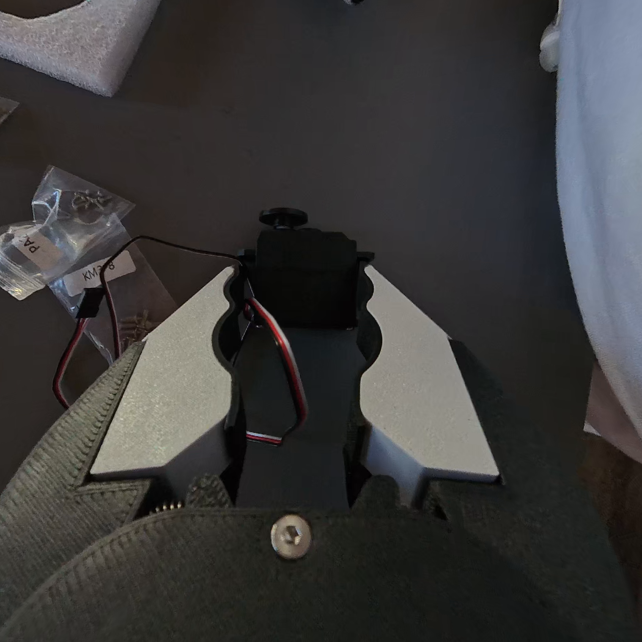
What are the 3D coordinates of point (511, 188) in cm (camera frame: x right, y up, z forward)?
(9.0, 6.4, 16.3)

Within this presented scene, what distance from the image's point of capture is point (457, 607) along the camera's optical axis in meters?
0.05

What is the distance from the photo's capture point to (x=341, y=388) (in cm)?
15.7

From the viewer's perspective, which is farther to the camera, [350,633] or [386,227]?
[386,227]

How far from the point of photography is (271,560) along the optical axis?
0.05m

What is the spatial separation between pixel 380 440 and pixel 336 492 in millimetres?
101

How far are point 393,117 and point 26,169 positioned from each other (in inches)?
6.69

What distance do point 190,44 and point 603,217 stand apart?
196 millimetres

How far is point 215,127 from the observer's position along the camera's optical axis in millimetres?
150

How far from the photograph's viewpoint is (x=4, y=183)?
0.14m

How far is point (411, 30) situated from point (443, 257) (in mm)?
111

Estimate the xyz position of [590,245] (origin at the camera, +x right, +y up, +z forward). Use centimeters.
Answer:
(11.4, 3.3, 14.9)

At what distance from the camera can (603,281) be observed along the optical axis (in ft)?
0.48

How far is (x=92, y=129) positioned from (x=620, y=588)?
0.700 feet

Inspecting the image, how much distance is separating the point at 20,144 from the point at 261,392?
0.513 feet

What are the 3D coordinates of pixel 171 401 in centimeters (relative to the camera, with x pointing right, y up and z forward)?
(-3.4, -1.8, 7.6)

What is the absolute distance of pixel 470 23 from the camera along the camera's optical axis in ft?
0.52

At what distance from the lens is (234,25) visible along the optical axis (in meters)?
0.15

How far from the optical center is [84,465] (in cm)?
6.3

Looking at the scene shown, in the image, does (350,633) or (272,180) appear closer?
(350,633)
